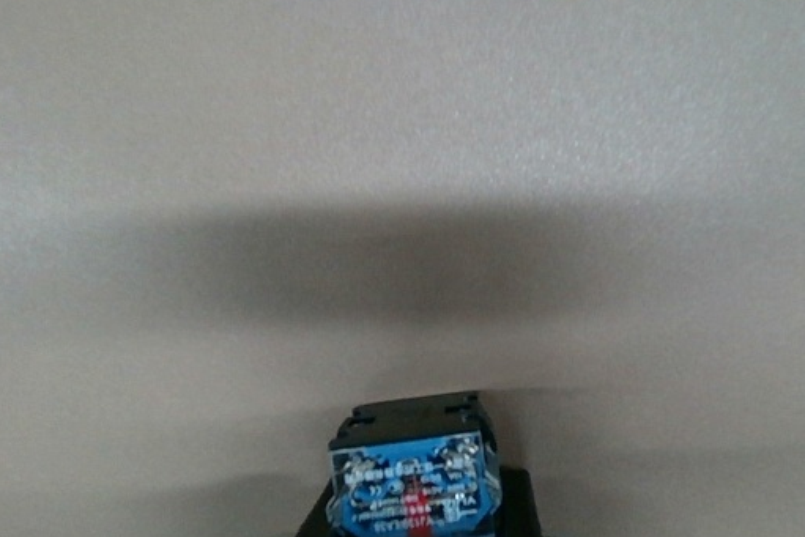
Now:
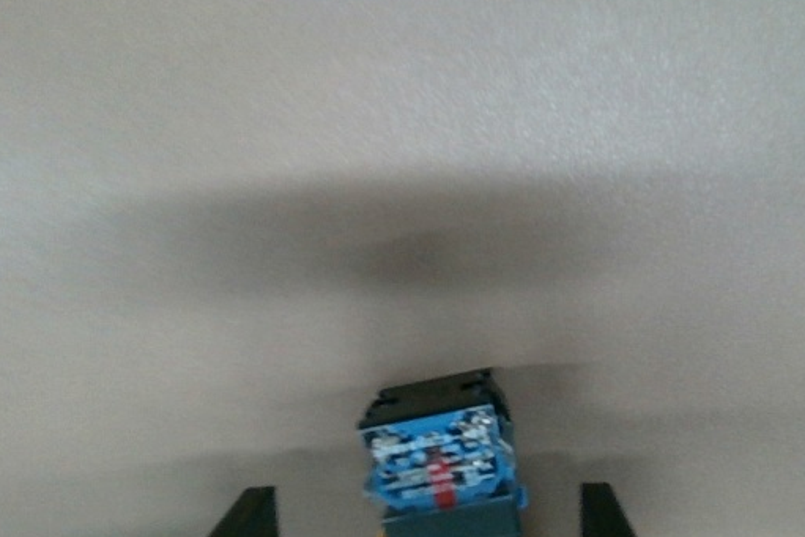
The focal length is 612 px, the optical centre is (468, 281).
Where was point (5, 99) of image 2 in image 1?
[24, 19]
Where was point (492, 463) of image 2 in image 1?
moved
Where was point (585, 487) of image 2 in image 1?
on the gripper
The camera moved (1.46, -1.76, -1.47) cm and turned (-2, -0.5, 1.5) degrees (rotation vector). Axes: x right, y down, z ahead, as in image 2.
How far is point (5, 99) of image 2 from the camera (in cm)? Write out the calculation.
In image 1: (24, 19)
Lens distortion: small
With the camera's turn undone = (24, 19) rotated by (2, 0.5, -1.5) degrees = (18, 7)
Shift in y = 7 − 99 = -92 px
Pixels from centre = 7 − 281 = -274 px
Depth = (focal length × move down − pixels from centre × move ahead) / shift = (612 × (-1.76) − (-274) × (-1.47)) / (-92) = (-1077.12 − 402.78) / (-92) = -1479.9 / (-92) = 16.1 cm
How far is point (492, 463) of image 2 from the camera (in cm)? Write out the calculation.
In image 1: it moved, so can't triangulate
Estimated depth ≈ 14.2 cm
